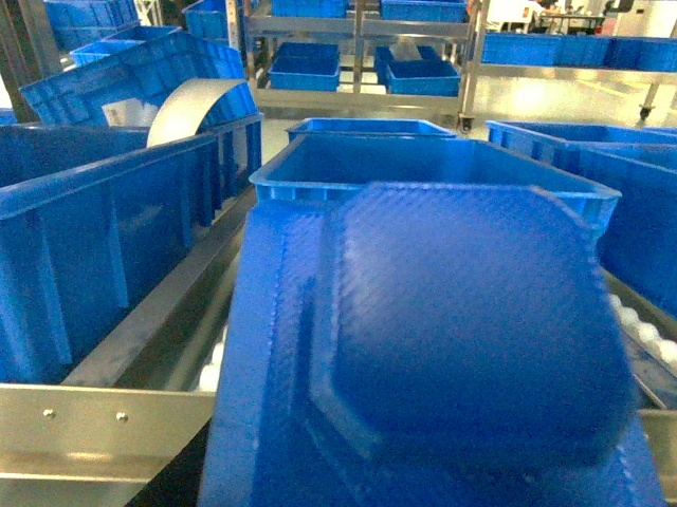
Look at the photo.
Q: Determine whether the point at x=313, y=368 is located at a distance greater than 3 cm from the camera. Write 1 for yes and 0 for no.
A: 1
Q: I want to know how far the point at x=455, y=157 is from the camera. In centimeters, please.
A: 74.5
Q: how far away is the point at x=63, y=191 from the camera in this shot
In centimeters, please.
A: 32.3
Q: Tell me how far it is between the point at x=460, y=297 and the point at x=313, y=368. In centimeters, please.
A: 2.6
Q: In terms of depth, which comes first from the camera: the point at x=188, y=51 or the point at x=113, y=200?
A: point at x=113, y=200
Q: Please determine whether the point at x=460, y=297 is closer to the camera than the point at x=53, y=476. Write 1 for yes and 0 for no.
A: 1
